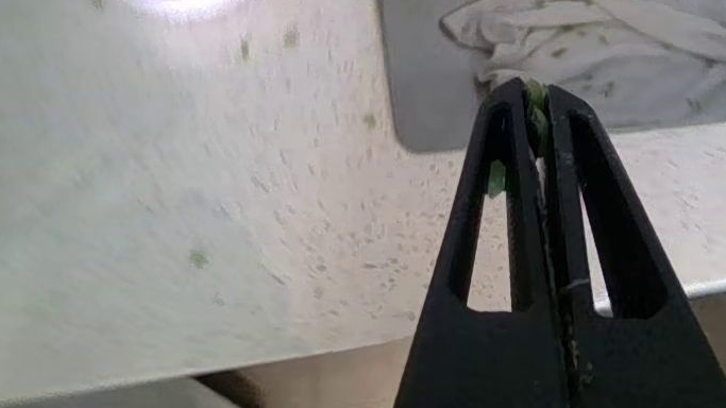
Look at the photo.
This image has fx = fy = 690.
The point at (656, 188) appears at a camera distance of 0.393 meters.
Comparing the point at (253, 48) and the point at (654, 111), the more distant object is the point at (654, 111).
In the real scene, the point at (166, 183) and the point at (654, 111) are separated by 0.467 meters, point to point.
